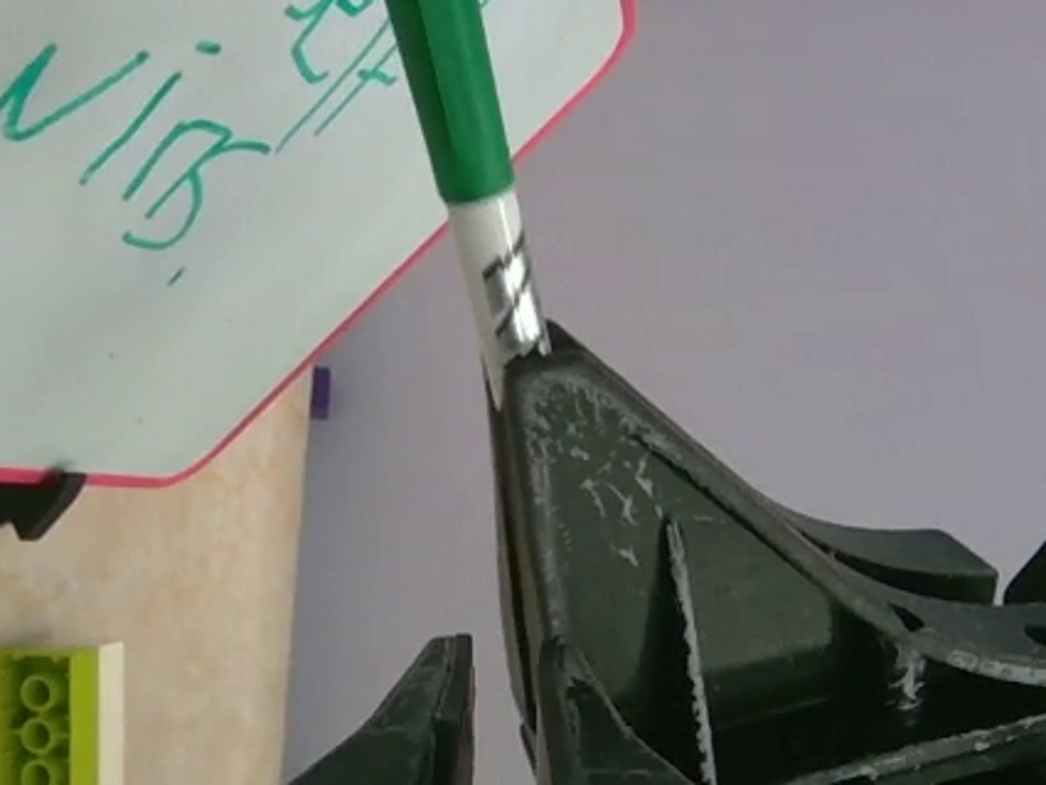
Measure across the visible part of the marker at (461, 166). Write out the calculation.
Actual size ≈ 1.1 cm
Opposite edges: (434, 172), (511, 155)
Apparent size = √((511 − 434)² + (172 − 155)²) = 79 px
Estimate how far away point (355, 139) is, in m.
0.346
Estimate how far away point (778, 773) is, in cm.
18.1
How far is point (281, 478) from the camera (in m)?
0.681
